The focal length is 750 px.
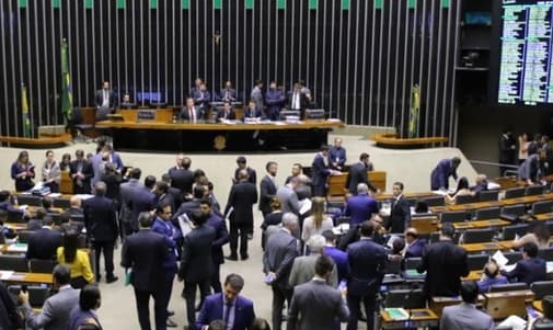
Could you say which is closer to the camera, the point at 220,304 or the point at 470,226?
the point at 220,304

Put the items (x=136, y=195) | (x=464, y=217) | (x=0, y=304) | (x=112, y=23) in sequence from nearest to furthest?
(x=0, y=304)
(x=136, y=195)
(x=464, y=217)
(x=112, y=23)

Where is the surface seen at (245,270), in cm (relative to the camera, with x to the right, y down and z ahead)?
(-43, 146, 1041)

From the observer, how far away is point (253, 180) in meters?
11.0

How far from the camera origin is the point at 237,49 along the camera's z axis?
66.8 ft

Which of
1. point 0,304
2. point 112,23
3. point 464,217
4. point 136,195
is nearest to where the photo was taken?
point 0,304

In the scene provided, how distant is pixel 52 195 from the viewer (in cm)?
1219

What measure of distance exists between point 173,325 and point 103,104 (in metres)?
10.0

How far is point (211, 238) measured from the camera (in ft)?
25.3

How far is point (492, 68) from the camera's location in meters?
16.8

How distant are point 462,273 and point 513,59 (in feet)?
33.3

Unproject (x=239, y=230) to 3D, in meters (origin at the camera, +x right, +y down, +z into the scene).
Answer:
(-0.57, 0.99, 11.32)

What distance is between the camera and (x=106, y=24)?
1966 cm

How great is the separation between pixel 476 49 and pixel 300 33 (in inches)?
180

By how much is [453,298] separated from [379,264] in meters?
0.76

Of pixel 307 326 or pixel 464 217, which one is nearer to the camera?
pixel 307 326

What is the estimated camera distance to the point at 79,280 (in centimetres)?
704

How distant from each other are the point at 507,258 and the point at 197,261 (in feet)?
12.2

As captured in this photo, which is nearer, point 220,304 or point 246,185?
point 220,304

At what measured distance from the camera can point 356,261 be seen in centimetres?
742

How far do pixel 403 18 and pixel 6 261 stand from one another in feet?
46.0

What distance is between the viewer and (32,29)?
740 inches

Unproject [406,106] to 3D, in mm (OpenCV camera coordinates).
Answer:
(3361, -1501, 19764)
